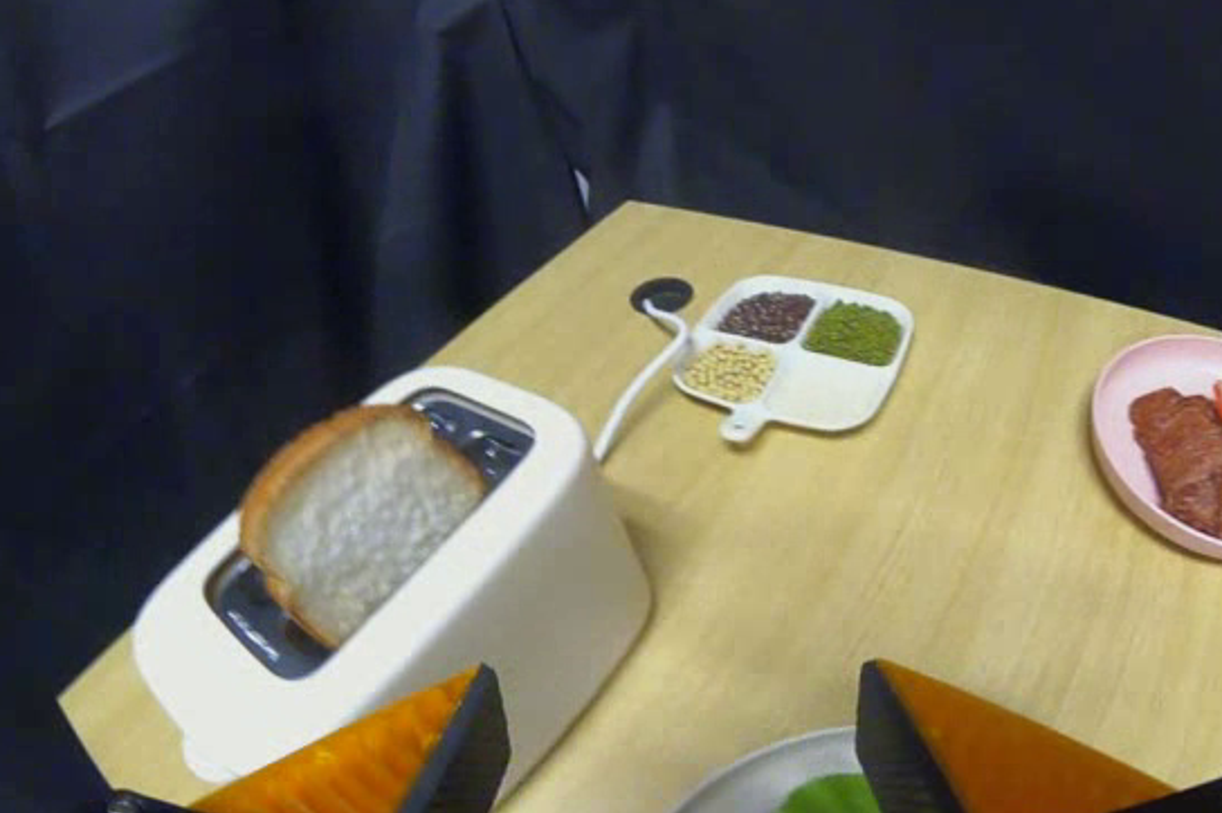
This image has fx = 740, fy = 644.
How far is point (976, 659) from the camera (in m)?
0.335
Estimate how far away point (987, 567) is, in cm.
37.8
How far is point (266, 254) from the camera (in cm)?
80.3
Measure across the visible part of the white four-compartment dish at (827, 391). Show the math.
True span ≈ 15.1 cm
Edge pixels: (691, 346), (892, 384)
Span in the image = √((892 - 691)² + (384 - 346)²) = 205 px
